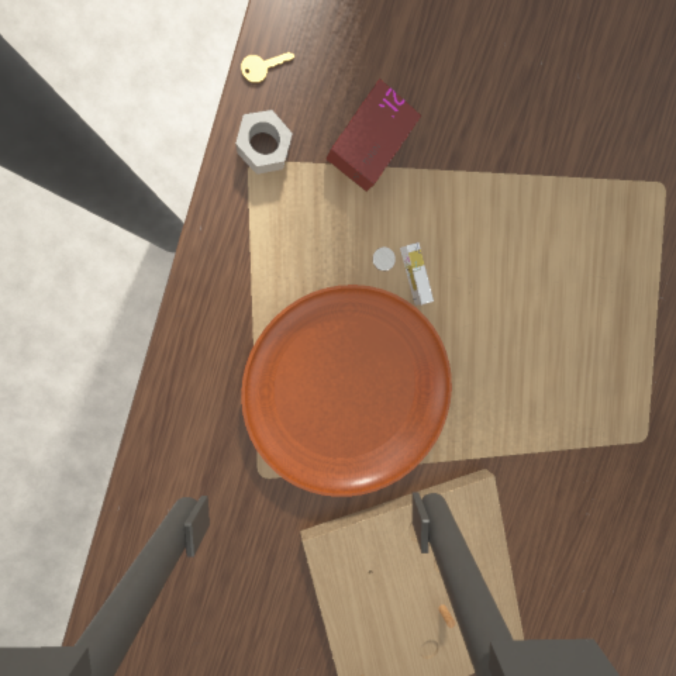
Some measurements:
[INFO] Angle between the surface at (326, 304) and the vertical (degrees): 58°
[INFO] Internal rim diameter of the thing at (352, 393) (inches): 7.1 inches
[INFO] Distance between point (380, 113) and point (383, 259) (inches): 4.6 inches
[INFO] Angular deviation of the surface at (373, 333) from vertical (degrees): 90°
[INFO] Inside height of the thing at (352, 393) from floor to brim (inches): 0.8 inches
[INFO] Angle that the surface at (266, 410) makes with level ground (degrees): 27°
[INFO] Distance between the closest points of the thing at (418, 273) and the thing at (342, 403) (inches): 0.3 inches
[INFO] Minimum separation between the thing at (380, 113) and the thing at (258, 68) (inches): 2.6 inches
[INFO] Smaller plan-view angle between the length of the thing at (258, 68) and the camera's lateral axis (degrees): 14°
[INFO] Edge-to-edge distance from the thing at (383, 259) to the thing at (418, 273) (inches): 0.3 inches
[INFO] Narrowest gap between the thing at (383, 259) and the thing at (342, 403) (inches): 1.0 inches
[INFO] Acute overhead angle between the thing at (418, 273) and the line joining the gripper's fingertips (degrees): 74°
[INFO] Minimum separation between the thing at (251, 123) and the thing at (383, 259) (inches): 4.1 inches
